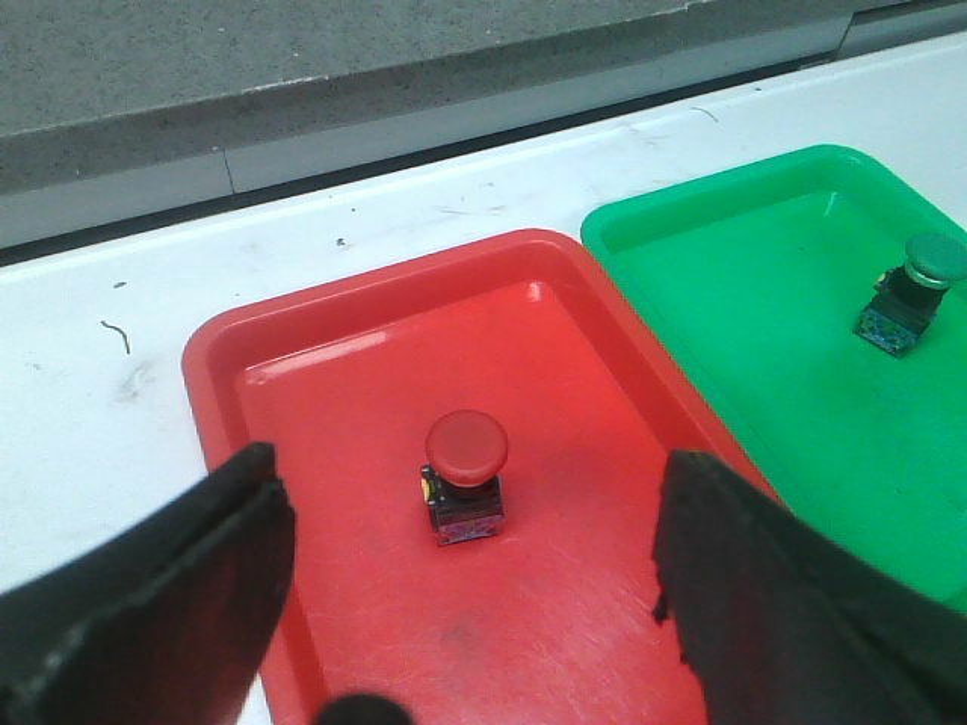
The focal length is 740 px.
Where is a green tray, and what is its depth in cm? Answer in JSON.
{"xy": [750, 265], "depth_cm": 53.8}
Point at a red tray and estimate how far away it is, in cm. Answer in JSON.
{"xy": [522, 626], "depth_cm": 36.1}
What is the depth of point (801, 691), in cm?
7.6
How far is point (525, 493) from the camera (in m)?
0.408
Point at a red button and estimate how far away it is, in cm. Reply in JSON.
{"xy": [464, 441], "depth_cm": 33.9}
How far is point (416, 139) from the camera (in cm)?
58.3
